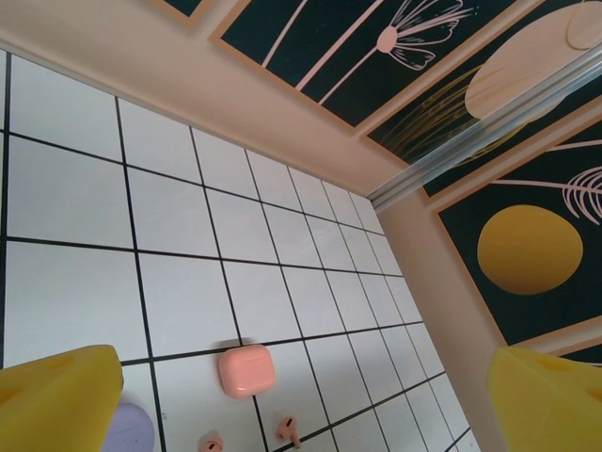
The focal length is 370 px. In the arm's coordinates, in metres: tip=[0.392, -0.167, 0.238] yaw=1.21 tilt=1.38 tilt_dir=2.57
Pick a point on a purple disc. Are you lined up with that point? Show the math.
Purple disc: at (134, 428)
Spot straight below the gripper: below the image
Error right in the image ≈ 0.051 m
Error up in the image ≈ 0.046 m
Image right, in the arm's axes = (cos(yaw), sin(yaw)) = (cos(1.21), sin(1.21)) = (0.353, 0.936)
Image up, in the arm's axes = (-sin(yaw), cos(yaw)) = (-0.936, 0.353)
Move = error right · image right + error up · image up = 0.051 · (0.353, 0.936) + 0.046 · (-0.936, 0.353) = (-0.025, 0.064) m
Goal = tip + move = (0.392, -0.167) + (-0.025, 0.064) = (0.367, -0.103) m
Distance to move = √((-0.025)² + 0.064²) = 0.069 m
Lined up (within 0.02 m)? 0.069 ≥ 0.02, so no
